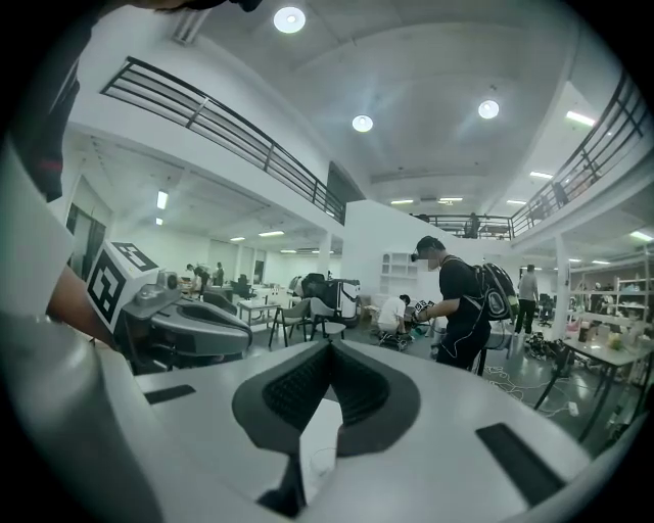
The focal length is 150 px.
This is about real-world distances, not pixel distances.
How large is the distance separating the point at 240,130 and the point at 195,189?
5.984ft

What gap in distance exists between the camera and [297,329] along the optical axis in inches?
144.69

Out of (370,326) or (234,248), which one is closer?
(370,326)

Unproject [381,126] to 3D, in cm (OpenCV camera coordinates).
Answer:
(201.1, -510.2, 455.4)

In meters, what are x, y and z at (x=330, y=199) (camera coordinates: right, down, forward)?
(0.086, -2.270, 5.451)

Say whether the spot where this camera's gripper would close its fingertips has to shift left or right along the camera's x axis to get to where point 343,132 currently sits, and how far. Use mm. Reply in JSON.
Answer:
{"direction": "right", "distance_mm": 597}

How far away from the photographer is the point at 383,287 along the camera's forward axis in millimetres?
4733

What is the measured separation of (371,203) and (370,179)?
4.08 metres

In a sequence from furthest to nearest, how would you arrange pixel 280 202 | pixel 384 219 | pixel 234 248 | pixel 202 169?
pixel 234 248, pixel 384 219, pixel 280 202, pixel 202 169

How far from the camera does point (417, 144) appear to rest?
5105 millimetres

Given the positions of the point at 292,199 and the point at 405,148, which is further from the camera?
the point at 405,148

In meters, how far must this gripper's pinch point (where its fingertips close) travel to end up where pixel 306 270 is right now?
8.32

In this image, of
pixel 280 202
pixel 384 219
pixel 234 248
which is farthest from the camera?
pixel 234 248

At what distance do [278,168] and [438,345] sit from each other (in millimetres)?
4698

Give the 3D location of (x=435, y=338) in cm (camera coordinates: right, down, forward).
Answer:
(122.0, 87.8, 144.0)

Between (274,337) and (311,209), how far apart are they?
3.41 m

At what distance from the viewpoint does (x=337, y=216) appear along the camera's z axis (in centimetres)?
593.2

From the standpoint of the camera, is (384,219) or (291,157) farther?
(384,219)

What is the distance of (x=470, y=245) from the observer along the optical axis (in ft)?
13.46

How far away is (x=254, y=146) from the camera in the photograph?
286.0cm

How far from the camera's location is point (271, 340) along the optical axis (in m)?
2.77

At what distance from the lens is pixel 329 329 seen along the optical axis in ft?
7.43

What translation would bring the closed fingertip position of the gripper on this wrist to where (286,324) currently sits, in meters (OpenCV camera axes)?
(-0.722, 1.052, 2.445)

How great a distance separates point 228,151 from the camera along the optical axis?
7.615ft

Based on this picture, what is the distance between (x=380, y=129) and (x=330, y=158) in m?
2.30

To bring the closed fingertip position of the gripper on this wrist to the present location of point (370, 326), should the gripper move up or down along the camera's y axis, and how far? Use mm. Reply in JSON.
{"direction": "down", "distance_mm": 1864}

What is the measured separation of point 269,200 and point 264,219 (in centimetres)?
178.5
